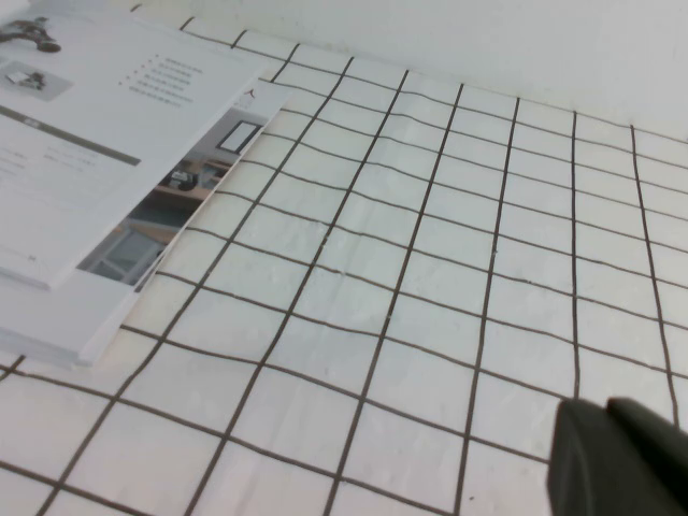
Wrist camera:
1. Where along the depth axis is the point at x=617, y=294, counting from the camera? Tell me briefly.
The range from the camera to the point at x=617, y=294 is 15 in.
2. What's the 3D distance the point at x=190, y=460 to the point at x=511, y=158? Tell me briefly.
The distance from the point at x=190, y=460 to the point at x=511, y=158 is 13 in.
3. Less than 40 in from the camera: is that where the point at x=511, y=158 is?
Yes.
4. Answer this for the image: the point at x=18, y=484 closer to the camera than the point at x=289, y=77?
Yes.
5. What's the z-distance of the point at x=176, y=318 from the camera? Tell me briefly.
The estimated depth of the point at x=176, y=318 from the camera is 12 in.
